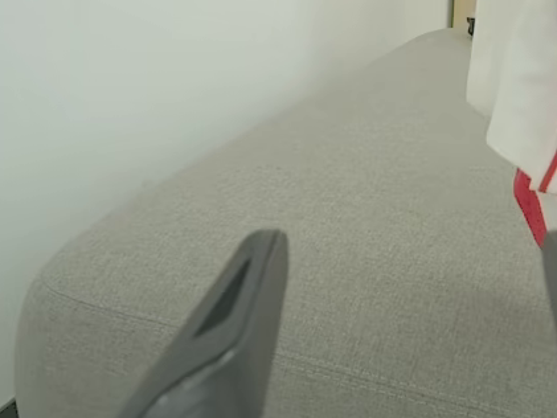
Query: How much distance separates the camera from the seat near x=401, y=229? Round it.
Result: 21 inches
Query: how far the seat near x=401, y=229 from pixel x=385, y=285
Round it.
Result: 3 inches
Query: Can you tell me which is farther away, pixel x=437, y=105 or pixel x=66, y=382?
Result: Pixel x=437, y=105
